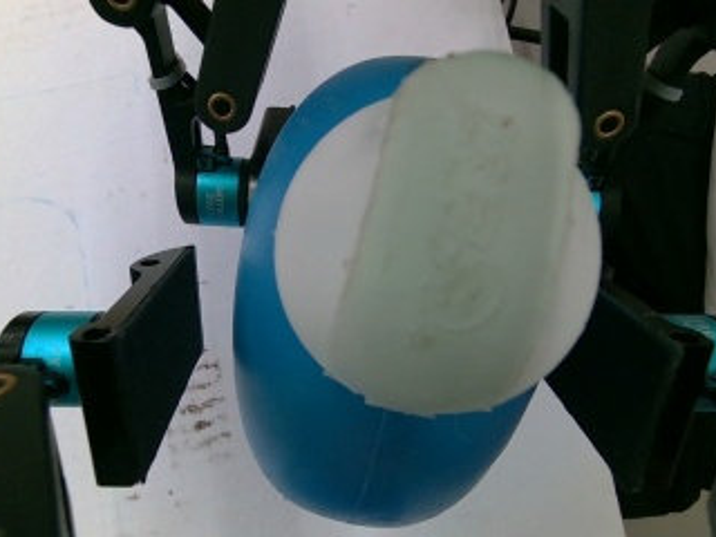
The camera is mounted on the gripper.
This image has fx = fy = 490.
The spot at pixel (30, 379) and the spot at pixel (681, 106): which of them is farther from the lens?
the spot at pixel (681, 106)
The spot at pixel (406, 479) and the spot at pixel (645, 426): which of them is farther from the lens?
the spot at pixel (406, 479)
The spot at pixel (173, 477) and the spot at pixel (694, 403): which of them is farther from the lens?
the spot at pixel (173, 477)
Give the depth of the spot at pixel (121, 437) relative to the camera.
~0.077 m
